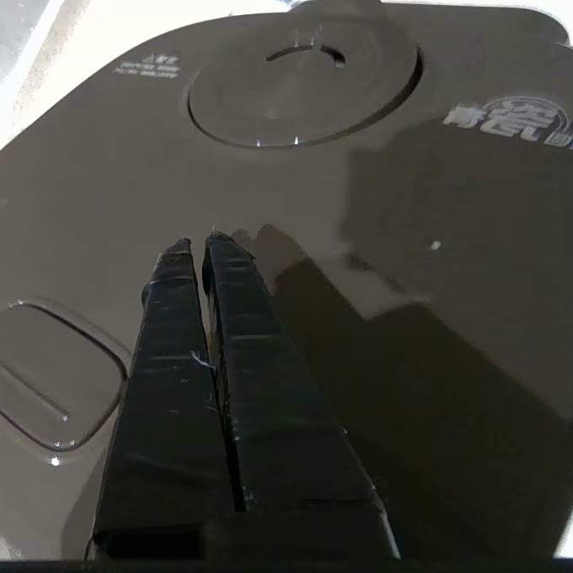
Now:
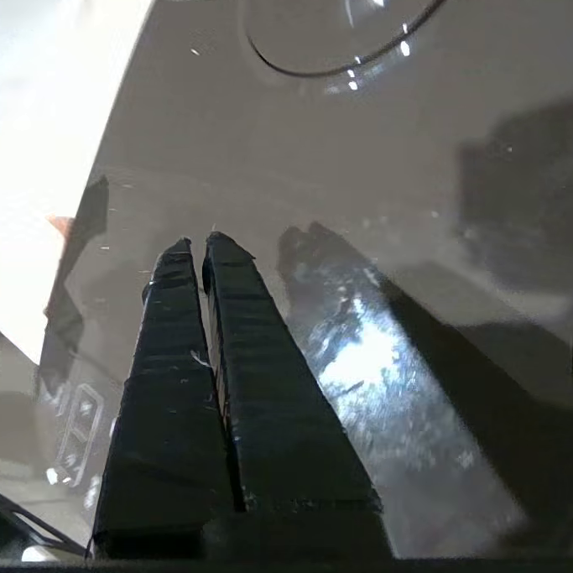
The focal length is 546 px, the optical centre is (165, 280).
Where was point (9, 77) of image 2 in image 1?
out of view
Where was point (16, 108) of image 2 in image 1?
out of view
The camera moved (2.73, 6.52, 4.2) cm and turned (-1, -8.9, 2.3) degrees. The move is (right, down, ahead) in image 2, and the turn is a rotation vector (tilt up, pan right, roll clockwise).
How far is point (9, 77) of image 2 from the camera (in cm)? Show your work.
Same point in image 1: out of view, so can't triangulate
Depth by eye ≈ 65.1 cm
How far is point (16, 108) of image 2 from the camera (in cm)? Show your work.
Same point in image 1: out of view, so can't triangulate
Depth by eye ≈ 66.0 cm
